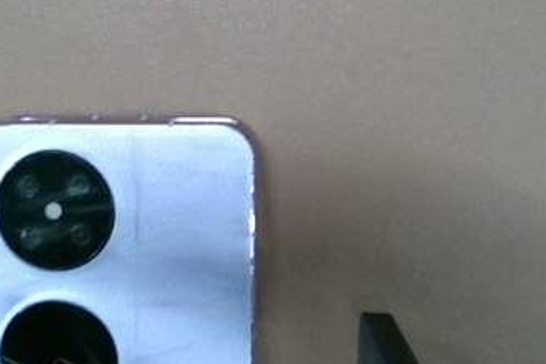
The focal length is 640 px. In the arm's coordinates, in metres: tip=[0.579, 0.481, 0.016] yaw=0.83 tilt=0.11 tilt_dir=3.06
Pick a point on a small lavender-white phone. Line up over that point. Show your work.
Small lavender-white phone: at (122, 267)
Where the gripper would land: (179, 321)
Gap right in the image ≈ -0.014 m
Gap up in the image ≈ 0.015 m
Image right, in the arm's axes = (cos(yaw), sin(yaw)) = (cos(0.83), sin(0.83)) = (0.675, 0.738)
Image up, in the arm's axes = (-sin(yaw), cos(yaw)) = (-0.738, 0.675)
Move = gap right × image right + gap up × image up = -0.014 × (0.675, 0.738) + 0.015 × (-0.738, 0.675) = (-0.021, 0.000) m
Goal = tip + move = (0.579, 0.481) + (-0.021, 0.000) = (0.558, 0.481) m
Distance to move = √((-0.021)² + 0.000²) = 0.021 m
Lined up to begin with (within 0.02 m)? 0.021 ≥ 0.02, so no
